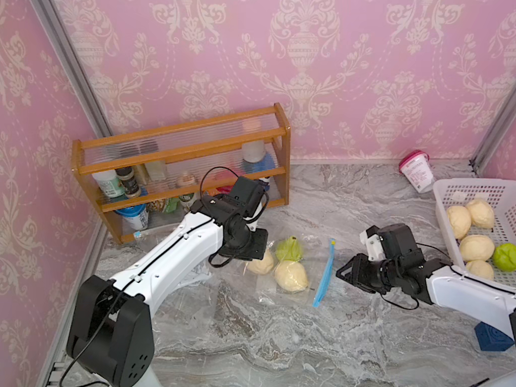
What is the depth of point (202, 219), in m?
0.589
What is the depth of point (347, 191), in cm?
115.9
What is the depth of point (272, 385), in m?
0.808
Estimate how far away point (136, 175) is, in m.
0.919
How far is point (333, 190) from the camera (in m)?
1.162
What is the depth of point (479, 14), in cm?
88.1
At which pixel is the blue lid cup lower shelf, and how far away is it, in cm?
(136, 216), 97.7 cm
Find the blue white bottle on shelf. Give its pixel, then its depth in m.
(256, 159), 1.020 m
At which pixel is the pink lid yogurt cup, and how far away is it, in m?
(414, 164), 1.135 m
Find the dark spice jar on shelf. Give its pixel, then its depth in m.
(126, 174), 0.887 m
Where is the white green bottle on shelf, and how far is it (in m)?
(108, 182), 0.904 m
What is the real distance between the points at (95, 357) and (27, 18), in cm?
76.5
